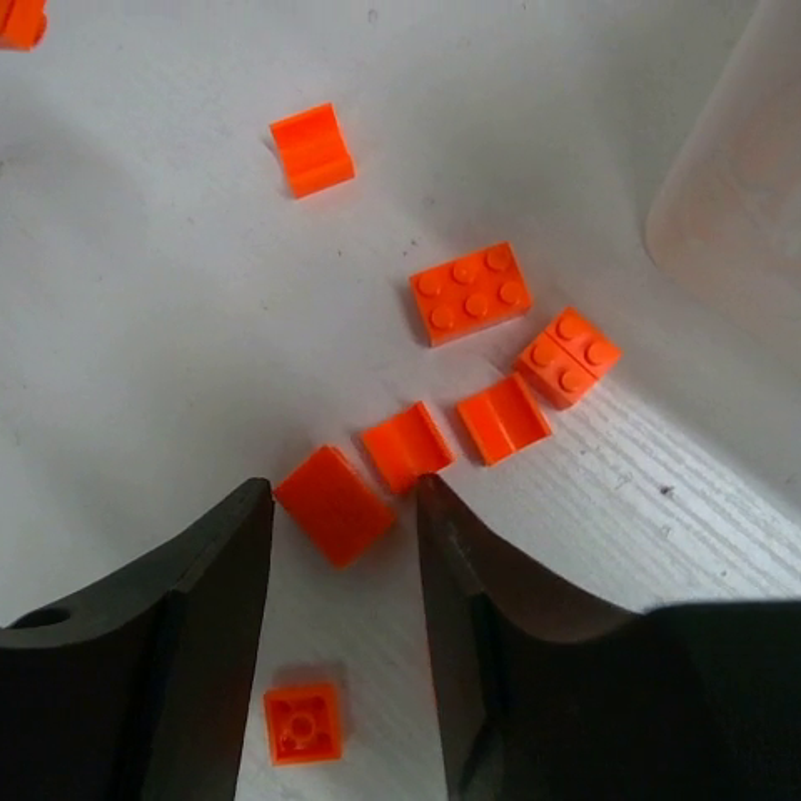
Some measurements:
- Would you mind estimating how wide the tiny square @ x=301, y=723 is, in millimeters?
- My estimate is 17 mm.
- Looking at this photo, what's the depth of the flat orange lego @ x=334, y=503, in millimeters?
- Looks like 148 mm.
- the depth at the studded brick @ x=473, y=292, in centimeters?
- I'd say 14.6 cm.
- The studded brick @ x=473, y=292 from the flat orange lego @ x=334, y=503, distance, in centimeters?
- They're about 5.6 cm apart.
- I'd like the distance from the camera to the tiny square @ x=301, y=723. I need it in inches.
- Approximately 5.8 in.
